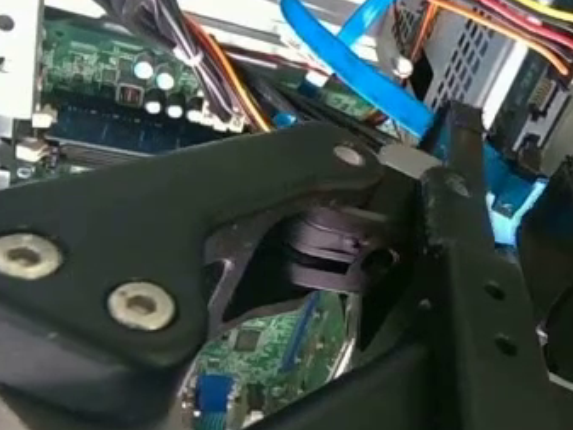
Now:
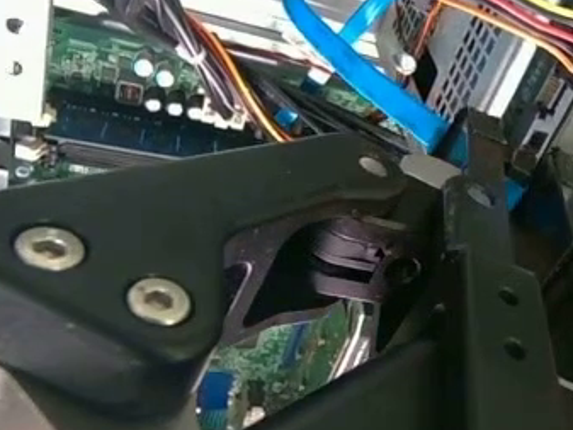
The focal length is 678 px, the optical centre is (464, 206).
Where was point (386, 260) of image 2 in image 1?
[364, 251]
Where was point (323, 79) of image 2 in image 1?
[321, 81]
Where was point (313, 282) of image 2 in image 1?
[290, 274]
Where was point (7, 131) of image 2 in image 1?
[9, 132]
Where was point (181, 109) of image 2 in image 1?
[180, 111]
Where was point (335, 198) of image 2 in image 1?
[313, 189]
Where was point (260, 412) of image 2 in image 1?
[259, 415]
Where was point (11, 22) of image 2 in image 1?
[0, 20]
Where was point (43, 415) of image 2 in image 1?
moved
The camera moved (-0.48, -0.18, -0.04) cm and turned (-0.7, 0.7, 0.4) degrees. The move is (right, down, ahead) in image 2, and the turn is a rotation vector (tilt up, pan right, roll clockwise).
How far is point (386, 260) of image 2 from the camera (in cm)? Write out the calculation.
In image 1: (364, 251)
Lens distortion: small
Without the rotation = (364, 251) rotated by (0.7, -0.7, -0.4) degrees = (356, 243)
Parallax in x = 356 − 386 = -30 px
Pixels from centre = 356 − 464 = -108 px
Depth = (focal length × move right − pixels from centre × move ahead) / parallax = (678 × (-0.48) − (-108) × (-0.04)) / (-30) = (-325.44 − 4.32) / (-30) = -329.76 / (-30) = 11.0 cm
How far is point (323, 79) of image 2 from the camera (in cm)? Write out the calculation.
In image 1: (321, 81)
Lens distortion: small
Without the rotation = (321, 81) rotated by (0.7, -0.7, -0.4) degrees = (311, 73)
Parallax in x = 311 − 323 = -12 px
Pixels from centre = 311 − 464 = -153 px
Depth = (focal length × move right − pixels from centre × move ahead) / parallax = (678 × (-0.48) − (-153) × (-0.04)) / (-12) = (-325.44 − 6.12) / (-12) = -331.56 / (-12) = 27.6 cm
